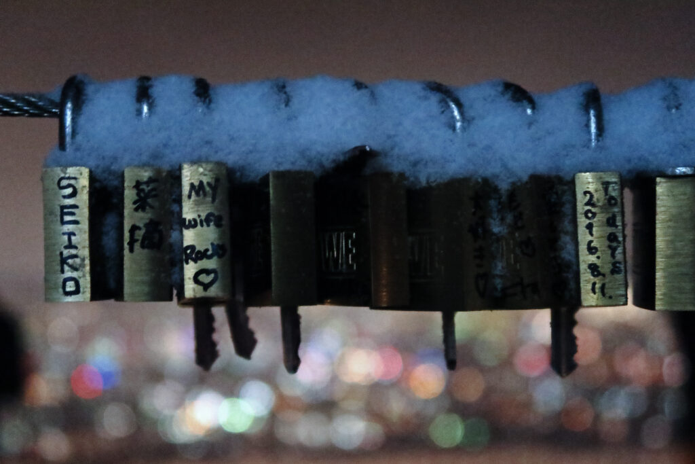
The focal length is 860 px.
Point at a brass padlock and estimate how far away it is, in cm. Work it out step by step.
Location: (205, 234)
Endpoints: (203, 163), (206, 300)
Span in pixels = sqrt((206 - 203)^2 + (300 - 163)^2) = 137 px
Actual span: about 3.4 cm
Distance from the camera = focal length * actual span / span in pixels = 860 * 3.4 / 137 = 21.3 cm
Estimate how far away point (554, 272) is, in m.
0.223
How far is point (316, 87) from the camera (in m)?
0.227
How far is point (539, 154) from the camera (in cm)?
22.6
